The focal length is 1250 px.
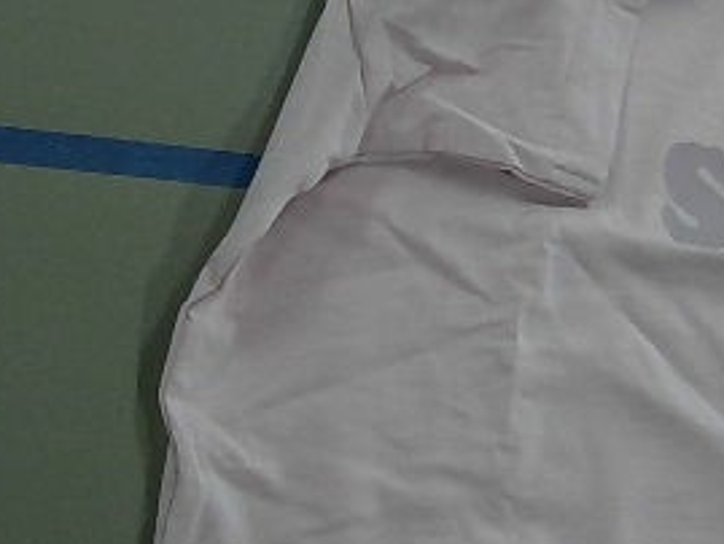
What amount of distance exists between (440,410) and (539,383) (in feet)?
0.102

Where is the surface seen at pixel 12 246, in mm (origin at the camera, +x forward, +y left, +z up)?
(324, 91, 7)

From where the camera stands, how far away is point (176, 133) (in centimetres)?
34.2

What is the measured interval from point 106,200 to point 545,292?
4.98 inches

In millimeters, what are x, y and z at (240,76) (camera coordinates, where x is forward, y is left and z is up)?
(350, 34, 55)

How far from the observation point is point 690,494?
1.197 feet

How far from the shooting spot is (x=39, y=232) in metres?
0.327

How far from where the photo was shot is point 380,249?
350 millimetres

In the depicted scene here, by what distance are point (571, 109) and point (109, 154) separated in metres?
0.138

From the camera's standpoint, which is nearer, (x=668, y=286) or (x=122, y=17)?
(x=122, y=17)

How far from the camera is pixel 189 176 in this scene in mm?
341

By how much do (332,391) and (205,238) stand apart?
0.176 ft

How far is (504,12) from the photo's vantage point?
376mm

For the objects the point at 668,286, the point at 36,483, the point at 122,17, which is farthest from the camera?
the point at 668,286

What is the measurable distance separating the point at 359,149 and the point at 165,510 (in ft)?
0.362

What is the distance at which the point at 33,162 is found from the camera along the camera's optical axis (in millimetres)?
329

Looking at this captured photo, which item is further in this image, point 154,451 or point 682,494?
point 682,494

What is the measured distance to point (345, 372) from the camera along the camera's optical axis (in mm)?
341

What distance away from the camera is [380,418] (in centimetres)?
34.2

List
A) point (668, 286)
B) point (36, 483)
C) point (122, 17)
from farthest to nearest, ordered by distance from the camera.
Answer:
point (668, 286)
point (122, 17)
point (36, 483)

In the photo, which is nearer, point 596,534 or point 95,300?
point 95,300

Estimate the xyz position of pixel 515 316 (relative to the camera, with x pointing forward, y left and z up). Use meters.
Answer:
(0.358, -0.044, -0.012)

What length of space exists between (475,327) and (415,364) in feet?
0.069
